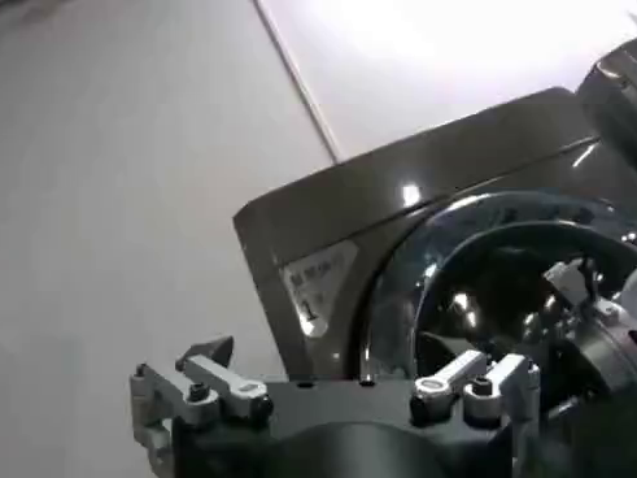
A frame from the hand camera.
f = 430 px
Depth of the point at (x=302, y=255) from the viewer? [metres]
It's 0.666 m away.
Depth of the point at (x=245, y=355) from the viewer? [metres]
It's 1.329 m away.
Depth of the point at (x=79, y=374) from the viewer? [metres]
It's 1.292 m away.
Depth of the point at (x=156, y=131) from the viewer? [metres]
It's 1.735 m away.
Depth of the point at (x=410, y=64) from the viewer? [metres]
It's 1.842 m away.
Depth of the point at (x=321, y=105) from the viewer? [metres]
It's 1.762 m away.
